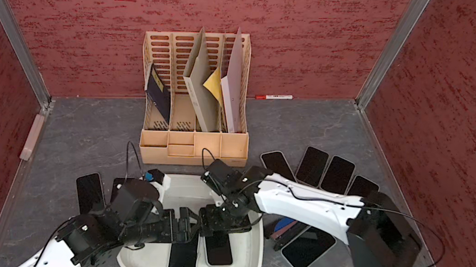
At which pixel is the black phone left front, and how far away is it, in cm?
(90, 186), 99.7 cm
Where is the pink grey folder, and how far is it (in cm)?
(232, 108), 95.9 cm
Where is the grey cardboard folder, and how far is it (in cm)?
(209, 106), 102.9 cm
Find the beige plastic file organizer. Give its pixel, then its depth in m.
(197, 86), 0.916 m
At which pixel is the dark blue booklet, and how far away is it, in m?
(158, 90), 1.138 m
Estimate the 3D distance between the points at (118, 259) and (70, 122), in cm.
56.5
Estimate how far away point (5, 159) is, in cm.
101.8
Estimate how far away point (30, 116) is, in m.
1.18
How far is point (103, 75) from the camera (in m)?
1.19
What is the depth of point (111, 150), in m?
1.09
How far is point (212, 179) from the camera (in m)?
0.72
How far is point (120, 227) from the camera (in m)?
0.55
